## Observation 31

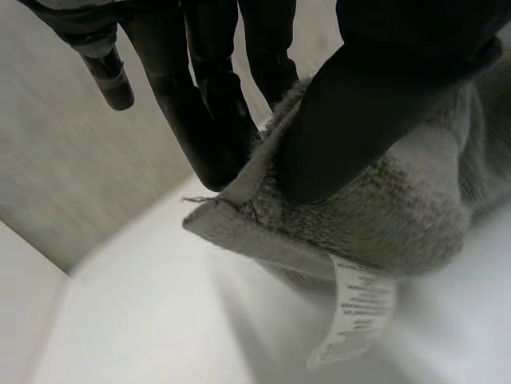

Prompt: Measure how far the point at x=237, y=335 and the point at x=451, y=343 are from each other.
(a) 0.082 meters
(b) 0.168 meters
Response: b

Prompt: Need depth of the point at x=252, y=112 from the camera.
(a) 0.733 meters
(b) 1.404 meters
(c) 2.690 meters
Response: a

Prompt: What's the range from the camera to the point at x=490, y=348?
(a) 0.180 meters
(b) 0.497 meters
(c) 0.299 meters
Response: a

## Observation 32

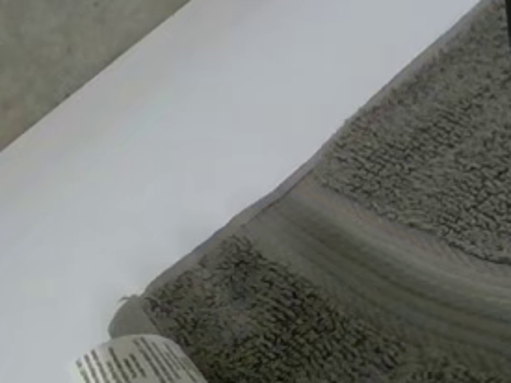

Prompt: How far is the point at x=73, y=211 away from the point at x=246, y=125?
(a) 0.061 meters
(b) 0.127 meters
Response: b

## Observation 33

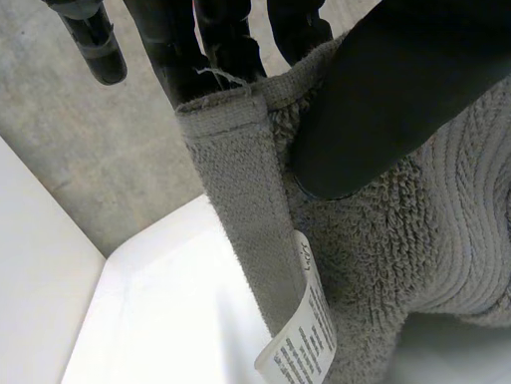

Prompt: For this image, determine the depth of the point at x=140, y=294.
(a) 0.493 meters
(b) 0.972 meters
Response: a

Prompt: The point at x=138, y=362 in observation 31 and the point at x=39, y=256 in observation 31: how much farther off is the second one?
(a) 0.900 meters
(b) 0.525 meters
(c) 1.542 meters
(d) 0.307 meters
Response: d

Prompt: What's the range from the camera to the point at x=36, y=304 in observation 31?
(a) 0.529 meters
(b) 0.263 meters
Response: a

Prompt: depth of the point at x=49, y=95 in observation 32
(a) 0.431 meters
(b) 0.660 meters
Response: b

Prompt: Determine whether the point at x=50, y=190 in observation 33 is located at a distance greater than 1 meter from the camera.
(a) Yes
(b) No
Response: b

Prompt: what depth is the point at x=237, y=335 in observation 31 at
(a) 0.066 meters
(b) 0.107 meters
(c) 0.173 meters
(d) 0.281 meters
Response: d

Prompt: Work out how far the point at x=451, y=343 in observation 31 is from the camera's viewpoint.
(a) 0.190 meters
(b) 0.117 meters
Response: a

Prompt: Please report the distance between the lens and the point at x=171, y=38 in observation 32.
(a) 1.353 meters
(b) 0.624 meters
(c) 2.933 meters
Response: b

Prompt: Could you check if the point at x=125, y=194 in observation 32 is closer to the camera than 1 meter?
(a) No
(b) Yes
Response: b

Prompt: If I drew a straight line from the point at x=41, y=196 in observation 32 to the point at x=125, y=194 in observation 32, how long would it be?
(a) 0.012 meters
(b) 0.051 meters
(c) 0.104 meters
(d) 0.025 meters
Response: c

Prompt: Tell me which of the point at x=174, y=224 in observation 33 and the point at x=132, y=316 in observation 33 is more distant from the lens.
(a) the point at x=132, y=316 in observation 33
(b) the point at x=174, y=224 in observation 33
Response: b

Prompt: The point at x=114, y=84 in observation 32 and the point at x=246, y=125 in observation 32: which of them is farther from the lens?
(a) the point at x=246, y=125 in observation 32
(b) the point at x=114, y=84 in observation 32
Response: b

